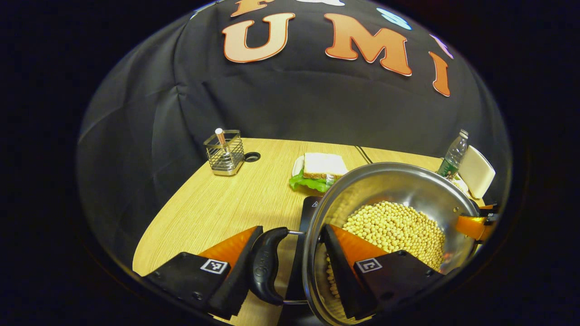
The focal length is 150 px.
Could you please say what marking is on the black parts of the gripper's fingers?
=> Black-and-white square markers
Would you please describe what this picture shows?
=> A gripper with black and orange fingers is at the handle of a metal pan full of small yellowish beans or kernels, on a wooden table with a sandwich, a wire holder and a bottle, in front of a dark cloth with large letters on it.
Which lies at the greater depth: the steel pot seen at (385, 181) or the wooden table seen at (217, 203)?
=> I'd go with the wooden table.
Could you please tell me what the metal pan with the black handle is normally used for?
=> Cooking food
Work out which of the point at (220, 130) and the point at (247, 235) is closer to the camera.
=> The point at (247, 235) is the nearer one.
